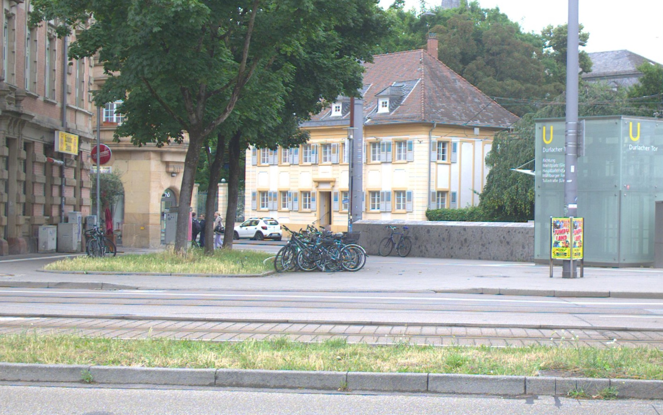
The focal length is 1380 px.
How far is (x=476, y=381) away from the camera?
1018 centimetres

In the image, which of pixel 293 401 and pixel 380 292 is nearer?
pixel 293 401

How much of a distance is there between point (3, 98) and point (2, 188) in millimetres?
2566

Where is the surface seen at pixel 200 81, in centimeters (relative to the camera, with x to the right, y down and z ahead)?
(-301, -288, 3166)

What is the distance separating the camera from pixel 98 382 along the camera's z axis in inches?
415

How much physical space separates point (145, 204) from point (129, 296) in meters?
41.4

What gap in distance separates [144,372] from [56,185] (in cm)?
3636

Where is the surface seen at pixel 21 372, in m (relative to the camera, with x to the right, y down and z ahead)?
(-2.41, 1.27, 10.69)

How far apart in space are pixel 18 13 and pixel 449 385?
33.3 meters

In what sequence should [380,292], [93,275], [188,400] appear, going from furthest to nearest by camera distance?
1. [93,275]
2. [380,292]
3. [188,400]

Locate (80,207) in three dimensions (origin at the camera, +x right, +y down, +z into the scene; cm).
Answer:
(-895, 1, 4898)

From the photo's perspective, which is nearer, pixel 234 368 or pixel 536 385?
pixel 536 385

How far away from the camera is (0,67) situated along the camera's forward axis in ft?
130

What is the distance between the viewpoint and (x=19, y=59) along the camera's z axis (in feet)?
138

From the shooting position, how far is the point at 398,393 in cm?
1022

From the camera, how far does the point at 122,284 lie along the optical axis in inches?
1001

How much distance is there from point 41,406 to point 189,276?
1855cm

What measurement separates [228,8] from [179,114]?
6.84m

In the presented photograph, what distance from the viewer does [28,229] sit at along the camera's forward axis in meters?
42.4

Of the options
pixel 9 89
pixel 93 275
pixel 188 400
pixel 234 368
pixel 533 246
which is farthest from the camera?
pixel 533 246

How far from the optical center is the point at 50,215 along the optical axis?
45101mm

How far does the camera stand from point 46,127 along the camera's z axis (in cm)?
4461
